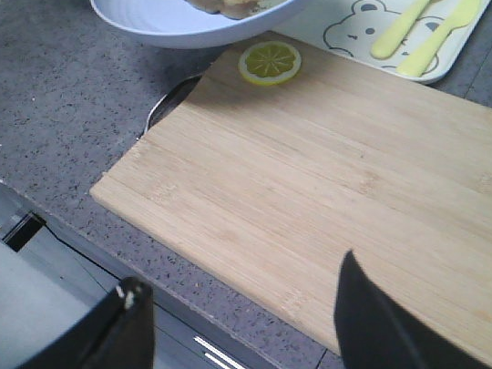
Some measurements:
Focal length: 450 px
To line the gripper up with the plate at (158, 18), it should move 7.3 centimeters left and 6.7 centimeters up.
For the fingers to line up with the yellow fork at (385, 48), the hand should shift 14.2 centimeters right.
In the gripper's camera frame, the direction toward the yellow fork at (385, 48) is up.
